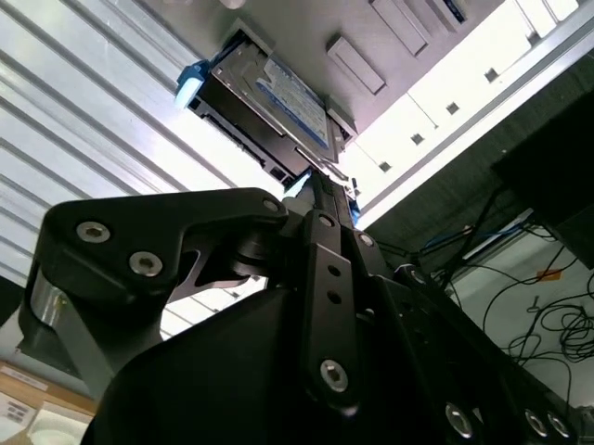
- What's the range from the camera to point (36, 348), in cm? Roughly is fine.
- About 8 centimeters from the camera.
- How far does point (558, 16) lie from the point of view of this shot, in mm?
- Maybe 289 millimeters.
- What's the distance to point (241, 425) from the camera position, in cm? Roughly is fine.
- Around 6 centimeters.
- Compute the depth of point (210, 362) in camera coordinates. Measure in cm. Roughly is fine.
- The camera is 6 centimeters from point (210, 362).
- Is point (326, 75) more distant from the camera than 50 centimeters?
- nope
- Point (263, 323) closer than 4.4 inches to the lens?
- yep
